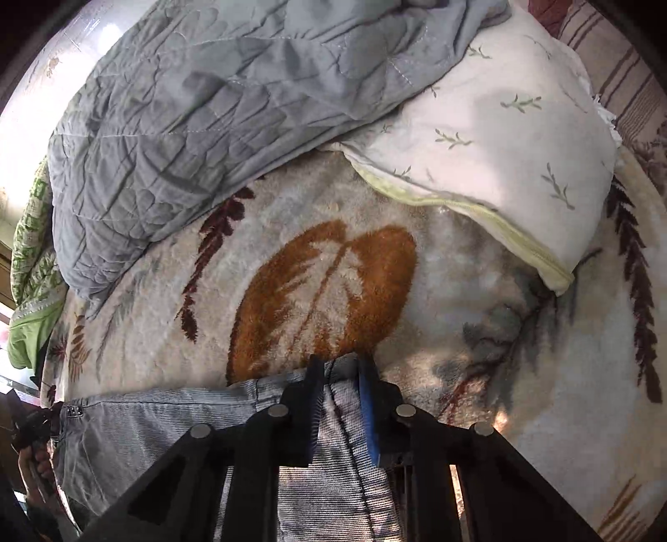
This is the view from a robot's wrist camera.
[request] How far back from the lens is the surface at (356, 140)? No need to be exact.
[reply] Approx. 18 centimetres
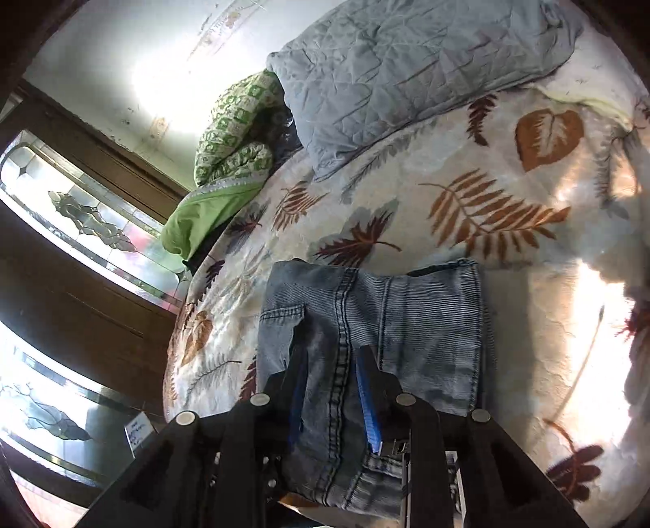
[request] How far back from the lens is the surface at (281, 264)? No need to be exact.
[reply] Approx. 28 centimetres
